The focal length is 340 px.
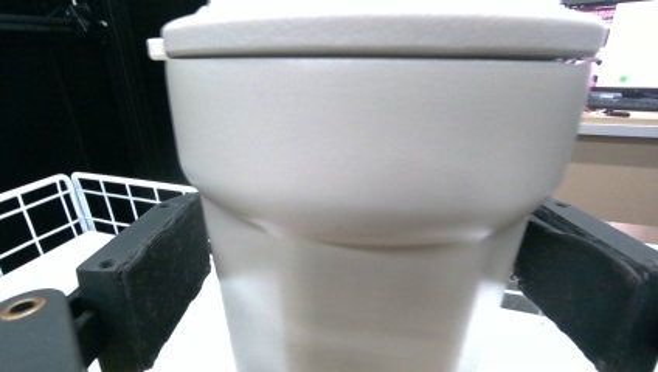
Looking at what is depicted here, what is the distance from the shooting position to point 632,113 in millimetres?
1292

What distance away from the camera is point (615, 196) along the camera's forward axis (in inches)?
51.66

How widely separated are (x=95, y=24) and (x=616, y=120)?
70.08 inches

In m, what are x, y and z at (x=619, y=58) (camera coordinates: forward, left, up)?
(1.437, -1.250, 0.548)

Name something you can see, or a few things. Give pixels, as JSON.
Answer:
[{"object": "canister", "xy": [373, 192]}]

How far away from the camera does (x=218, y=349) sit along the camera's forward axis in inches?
6.76

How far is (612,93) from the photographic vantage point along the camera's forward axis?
1.488 meters

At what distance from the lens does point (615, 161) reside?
126.8 cm

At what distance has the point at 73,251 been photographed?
0.851 ft

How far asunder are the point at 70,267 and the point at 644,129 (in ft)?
5.309

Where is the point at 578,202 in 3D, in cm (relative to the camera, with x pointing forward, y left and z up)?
(136.0, -101.5, -6.8)

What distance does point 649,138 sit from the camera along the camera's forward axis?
1.209m

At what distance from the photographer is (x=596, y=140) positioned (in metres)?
1.259
